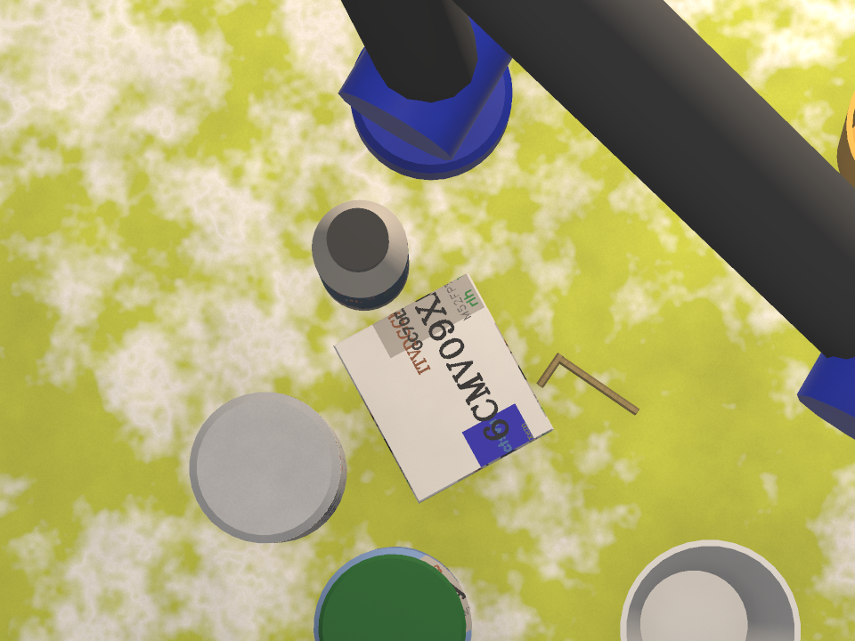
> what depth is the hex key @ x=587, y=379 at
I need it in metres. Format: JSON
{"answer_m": 1.42}
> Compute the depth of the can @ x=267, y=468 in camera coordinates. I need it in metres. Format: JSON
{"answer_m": 1.31}
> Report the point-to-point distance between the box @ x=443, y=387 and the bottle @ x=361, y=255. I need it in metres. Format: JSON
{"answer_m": 0.12}
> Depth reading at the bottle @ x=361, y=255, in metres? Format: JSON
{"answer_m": 1.29}
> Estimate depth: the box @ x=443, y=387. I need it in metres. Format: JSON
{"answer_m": 1.39}
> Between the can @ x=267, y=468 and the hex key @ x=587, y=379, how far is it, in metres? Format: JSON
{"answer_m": 0.20}
